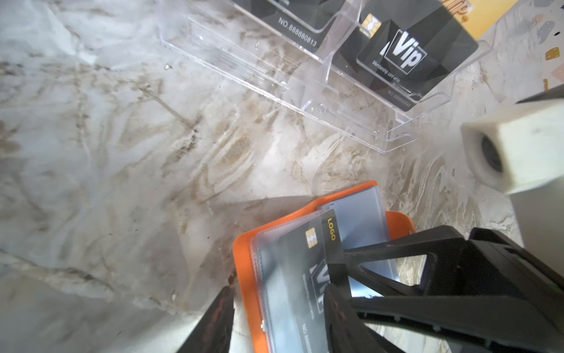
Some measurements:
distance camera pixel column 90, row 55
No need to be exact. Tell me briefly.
That's 104 mm.
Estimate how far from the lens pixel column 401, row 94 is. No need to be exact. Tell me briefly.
Roughly 158 mm from the viewpoint.
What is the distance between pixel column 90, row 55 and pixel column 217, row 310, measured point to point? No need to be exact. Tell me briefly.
I get 135 mm.
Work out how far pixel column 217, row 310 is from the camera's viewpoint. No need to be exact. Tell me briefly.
78 mm, roughly.
